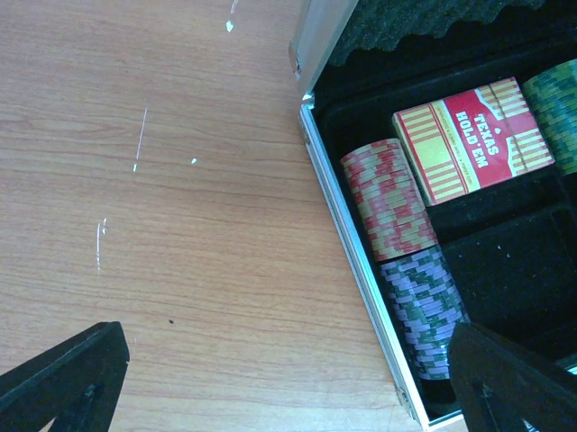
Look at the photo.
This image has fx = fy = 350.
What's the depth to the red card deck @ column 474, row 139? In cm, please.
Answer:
22.8 centimetres
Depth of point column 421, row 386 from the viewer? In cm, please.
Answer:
20.2 centimetres
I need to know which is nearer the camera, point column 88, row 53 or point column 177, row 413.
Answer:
point column 177, row 413
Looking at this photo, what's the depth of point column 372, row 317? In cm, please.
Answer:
22.7 centimetres
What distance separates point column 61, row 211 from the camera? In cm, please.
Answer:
23.4 centimetres
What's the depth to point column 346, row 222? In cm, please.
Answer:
21.0 centimetres
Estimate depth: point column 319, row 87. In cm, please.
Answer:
21.2 centimetres
